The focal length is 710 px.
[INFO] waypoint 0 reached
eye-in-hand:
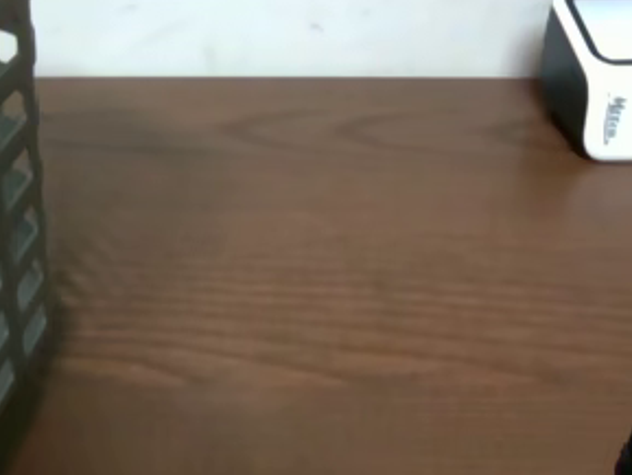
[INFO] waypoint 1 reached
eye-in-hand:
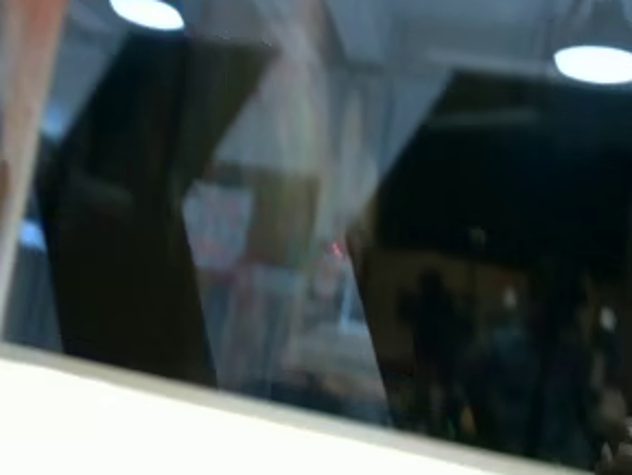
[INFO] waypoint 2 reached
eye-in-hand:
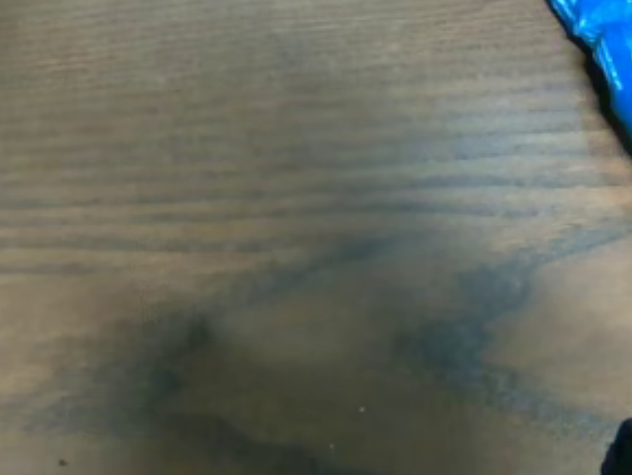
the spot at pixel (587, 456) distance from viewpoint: 18 cm
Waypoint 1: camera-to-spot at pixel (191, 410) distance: 82 cm
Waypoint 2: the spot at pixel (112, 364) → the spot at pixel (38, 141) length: 8 cm
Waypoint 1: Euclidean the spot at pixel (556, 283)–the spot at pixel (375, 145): 25 cm
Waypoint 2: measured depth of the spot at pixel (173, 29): 24 cm
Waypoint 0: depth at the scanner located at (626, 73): 47 cm
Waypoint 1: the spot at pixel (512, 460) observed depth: 78 cm
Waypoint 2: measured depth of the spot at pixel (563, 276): 20 cm
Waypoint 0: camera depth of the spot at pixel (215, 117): 54 cm
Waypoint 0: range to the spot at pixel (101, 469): 28 cm
